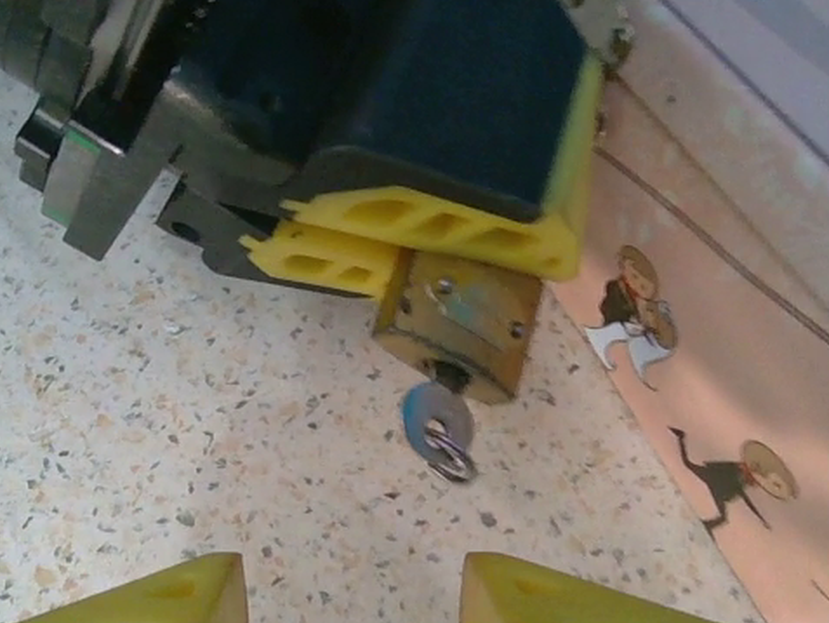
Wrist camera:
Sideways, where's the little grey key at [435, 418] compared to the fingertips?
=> 15 millimeters right
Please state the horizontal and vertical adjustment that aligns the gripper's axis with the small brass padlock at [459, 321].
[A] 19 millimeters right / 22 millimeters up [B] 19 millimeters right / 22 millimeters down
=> [A]
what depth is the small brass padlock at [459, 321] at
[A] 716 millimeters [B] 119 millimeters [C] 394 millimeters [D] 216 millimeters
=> [B]
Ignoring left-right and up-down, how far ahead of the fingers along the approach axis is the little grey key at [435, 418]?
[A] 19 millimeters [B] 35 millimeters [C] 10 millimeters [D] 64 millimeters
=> [B]
